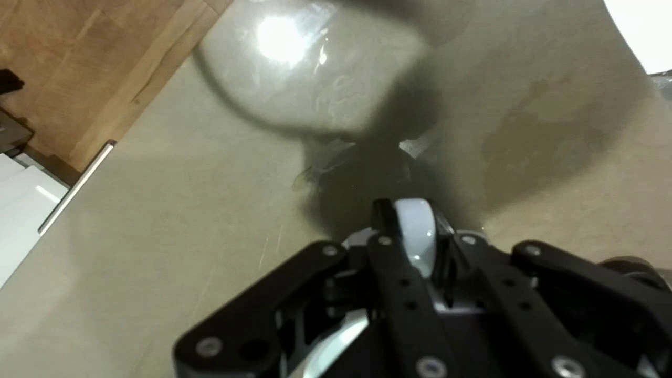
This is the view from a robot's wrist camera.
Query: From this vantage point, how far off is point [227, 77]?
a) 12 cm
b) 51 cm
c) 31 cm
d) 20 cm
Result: d
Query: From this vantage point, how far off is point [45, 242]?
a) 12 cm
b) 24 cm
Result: b
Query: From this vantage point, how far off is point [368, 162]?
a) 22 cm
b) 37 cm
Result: a
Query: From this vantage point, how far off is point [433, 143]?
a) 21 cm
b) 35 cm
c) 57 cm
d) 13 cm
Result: a
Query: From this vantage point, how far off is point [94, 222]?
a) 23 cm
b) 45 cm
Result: a
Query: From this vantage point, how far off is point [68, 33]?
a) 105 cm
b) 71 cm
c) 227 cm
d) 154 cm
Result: a
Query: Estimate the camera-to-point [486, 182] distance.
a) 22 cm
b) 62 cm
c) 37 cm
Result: a
